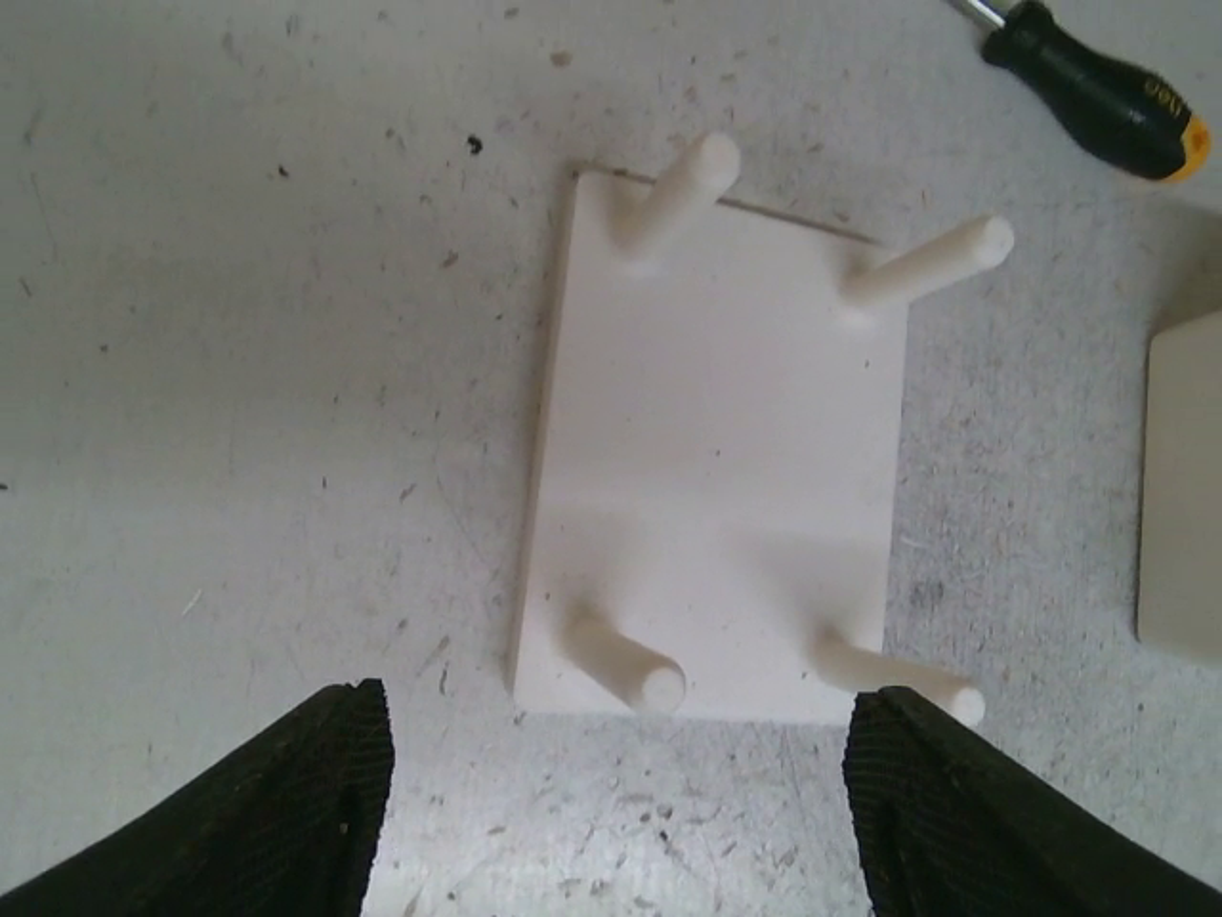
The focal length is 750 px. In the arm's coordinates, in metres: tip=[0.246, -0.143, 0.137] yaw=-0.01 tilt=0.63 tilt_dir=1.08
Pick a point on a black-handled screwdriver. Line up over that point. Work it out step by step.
Black-handled screwdriver: at (1121, 113)
Spot straight below the gripper: (490, 626)
Error right in the picture ≈ 0.231 m
Error up in the picture ≈ 0.185 m
Picture right, in the arm's axes = (cos(yaw), sin(yaw)) = (cos(-0.01), sin(-0.01)) = (1.000, -0.010)
Picture up, in the arm's axes = (-sin(yaw), cos(yaw)) = (0.010, 1.000)
Move = error right × picture right + error up × picture up = 0.231 × (1.000, -0.010) + 0.185 × (0.010, 1.000) = (0.233, 0.183) m
New position = tip + move = (0.246, -0.143) + (0.233, 0.183) = (0.479, 0.040) m
Length of the move = √(0.233² + 0.183²) = 0.296 m
Lined up before moving (within 0.02 m)? 0.296 ≥ 0.02, so no
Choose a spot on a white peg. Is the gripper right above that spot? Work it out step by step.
White peg: at (701, 172)
Spot straight below the gripper: (490, 626)
Error right in the picture ≈ 0.037 m
Error up in the picture ≈ 0.109 m
Picture right, in the arm's axes = (cos(yaw), sin(yaw)) = (cos(-0.01), sin(-0.01)) = (1.000, -0.010)
Picture up, in the arm's axes = (-sin(yaw), cos(yaw)) = (0.010, 1.000)
Move = error right × picture right + error up × picture up = 0.037 × (1.000, -0.010) + 0.109 × (0.010, 1.000) = (0.038, 0.109) m
New position = tip + move = (0.246, -0.143) + (0.038, 0.109) = (0.284, -0.034) m
Length of the move = √(0.038² + 0.109²) = 0.115 m
Lined up (within 0.02 m)? 0.115 ≥ 0.02, so no
